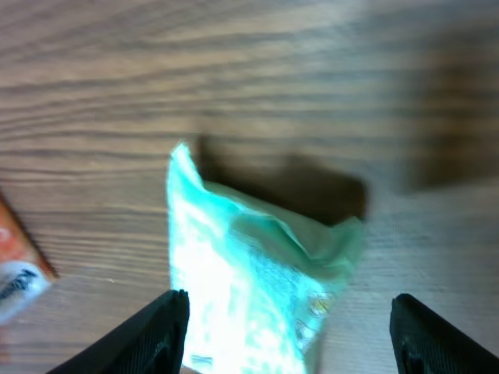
If the gripper were to line up with the small orange packet @ (8, 274), would it shift left or right?
left
Ignoring left-right and up-down, how far ahead of the fingers along the tool axis is the small orange packet @ (8, 274), in centimeters? Roughly is fine. Spell it out.
seven centimetres
